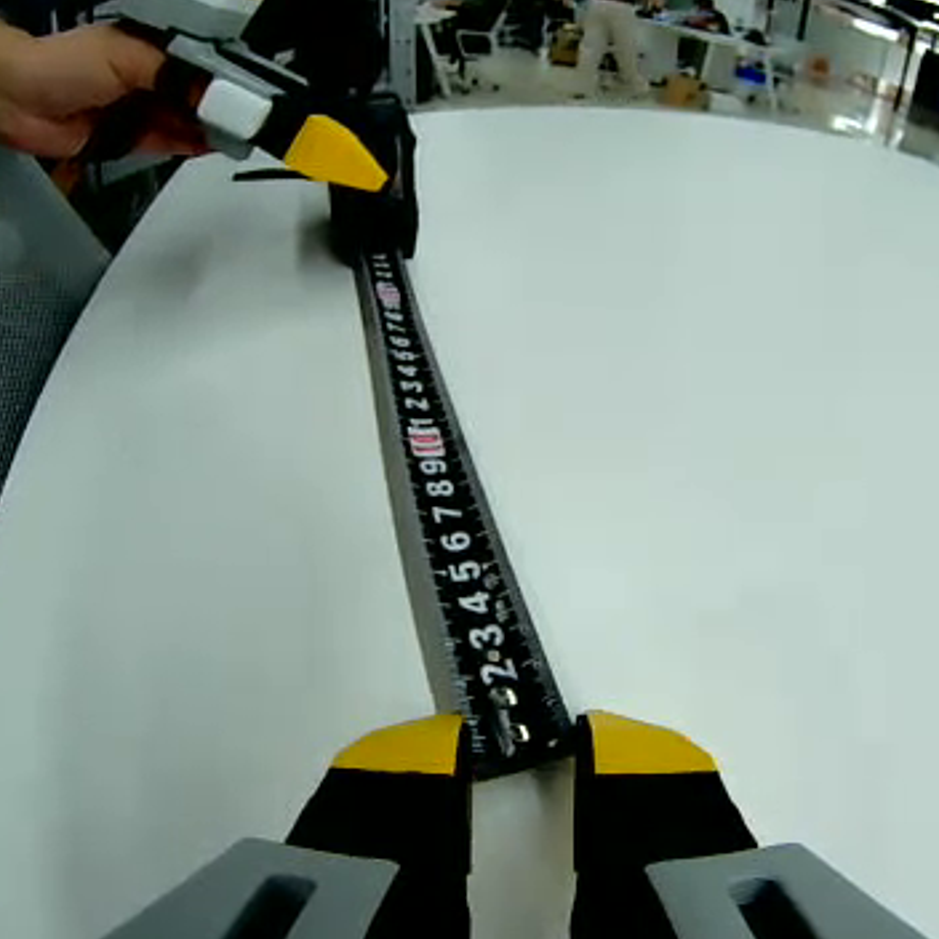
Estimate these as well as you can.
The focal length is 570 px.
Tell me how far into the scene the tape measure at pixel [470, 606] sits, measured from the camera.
About 144 mm.
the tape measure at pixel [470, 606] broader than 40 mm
No.
